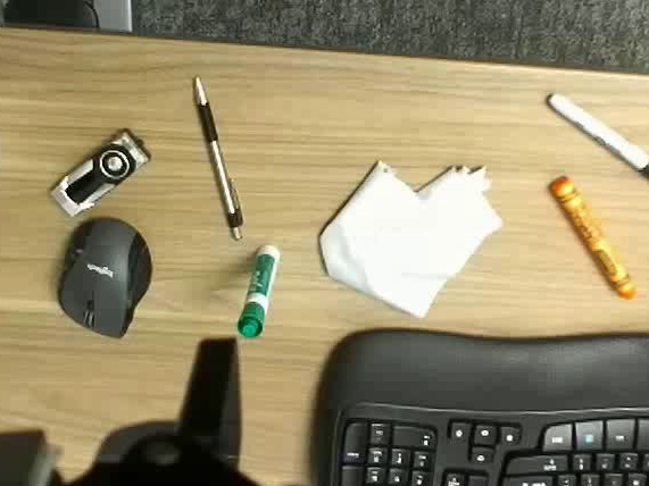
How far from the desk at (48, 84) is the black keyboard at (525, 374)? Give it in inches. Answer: Approx. 17.2 in
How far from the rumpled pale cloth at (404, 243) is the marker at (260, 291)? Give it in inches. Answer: Approx. 4.8 in
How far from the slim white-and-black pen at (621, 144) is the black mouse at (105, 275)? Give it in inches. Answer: Approx. 15.8 in
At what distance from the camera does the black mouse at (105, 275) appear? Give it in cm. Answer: Approx. 64.9 cm
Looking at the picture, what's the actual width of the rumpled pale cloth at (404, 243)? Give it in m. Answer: Approx. 0.107 m
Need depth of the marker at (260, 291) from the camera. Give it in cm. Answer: Approx. 62.5 cm
